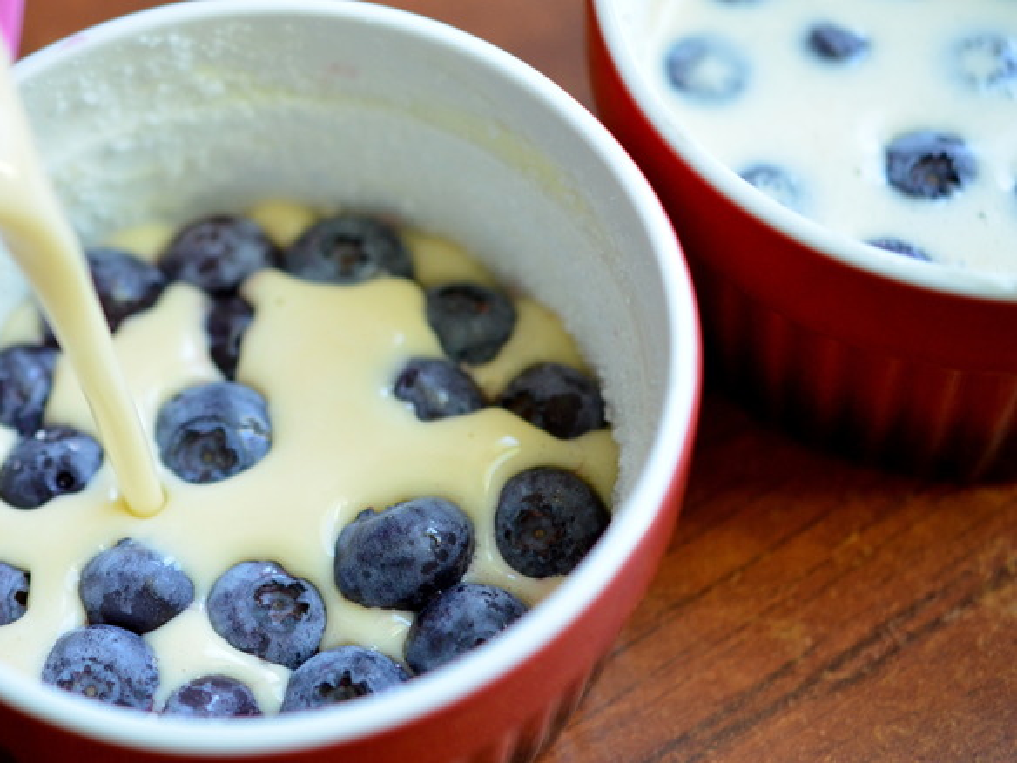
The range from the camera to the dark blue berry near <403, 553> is 9.6 inches.
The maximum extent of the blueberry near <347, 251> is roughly 0.6 inches.
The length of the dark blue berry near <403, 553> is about 0.6 inches.
